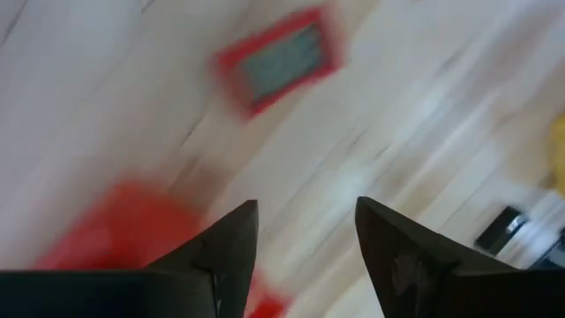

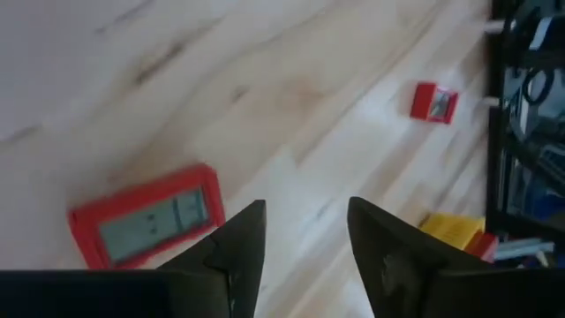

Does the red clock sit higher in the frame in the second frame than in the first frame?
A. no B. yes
A. no

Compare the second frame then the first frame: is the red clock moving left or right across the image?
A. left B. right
B. right

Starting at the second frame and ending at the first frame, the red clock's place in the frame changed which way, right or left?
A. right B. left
A. right

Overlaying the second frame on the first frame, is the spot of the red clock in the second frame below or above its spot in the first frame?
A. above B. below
B. below

